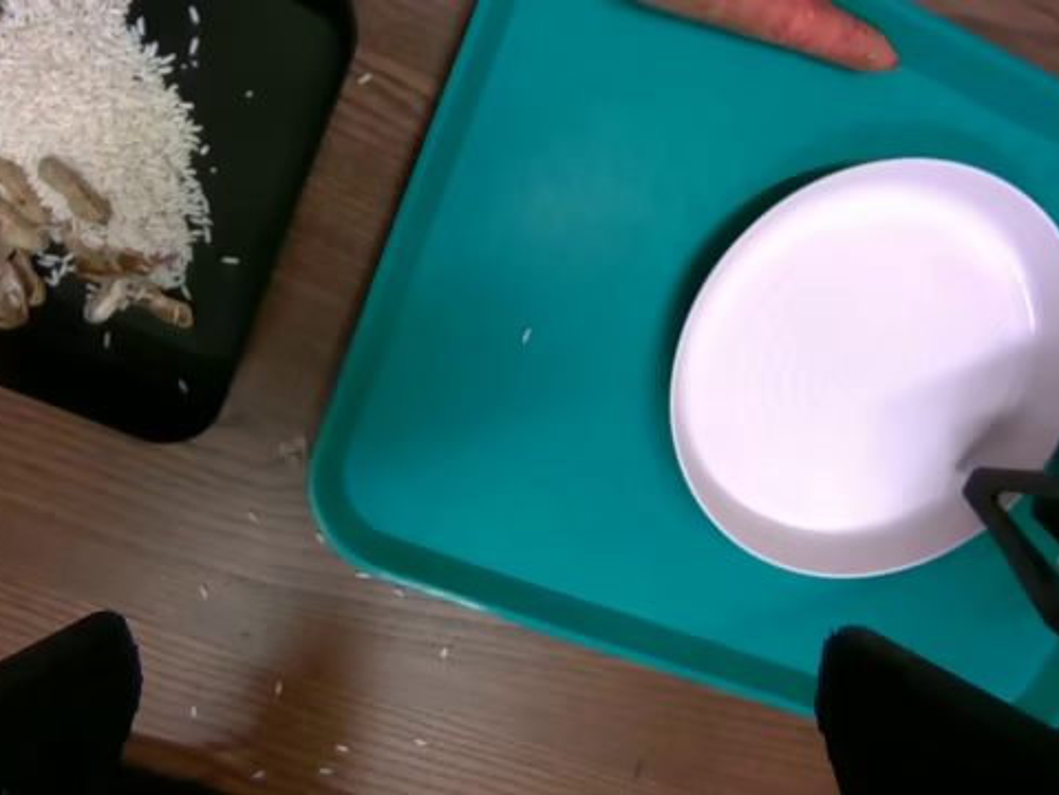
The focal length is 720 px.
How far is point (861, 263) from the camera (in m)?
0.312
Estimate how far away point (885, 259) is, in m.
0.312
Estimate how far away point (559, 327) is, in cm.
31.5
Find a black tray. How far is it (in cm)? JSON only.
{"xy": [274, 43], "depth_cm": 27.6}
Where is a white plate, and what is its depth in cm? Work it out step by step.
Location: (888, 338)
Edge pixels: (720, 528), (1034, 203)
Apparent size = √((1034 − 720)² + (528 − 203)²) = 452 px
Actual size ≈ 19.1 cm
Depth = focal length × actual size / apparent size = 720 × 19.1 / 452 = 30.4 cm
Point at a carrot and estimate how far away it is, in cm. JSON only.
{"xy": [839, 43], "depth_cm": 27.5}
